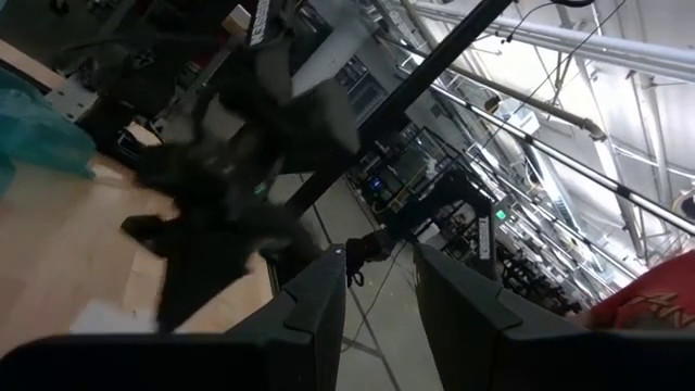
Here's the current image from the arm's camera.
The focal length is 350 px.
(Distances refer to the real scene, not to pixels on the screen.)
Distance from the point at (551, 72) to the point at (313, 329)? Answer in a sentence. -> The distance of the point at (313, 329) from the point at (551, 72) is about 450.8 cm.
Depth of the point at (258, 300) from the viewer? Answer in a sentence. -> The picture puts the point at (258, 300) at a depth of 59.0 cm.
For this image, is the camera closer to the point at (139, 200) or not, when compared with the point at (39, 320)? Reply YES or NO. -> NO.
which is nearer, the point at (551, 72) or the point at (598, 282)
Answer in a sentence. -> Looking at the point at (551, 72) and the point at (598, 282), what sits nearer the lens is the point at (551, 72).
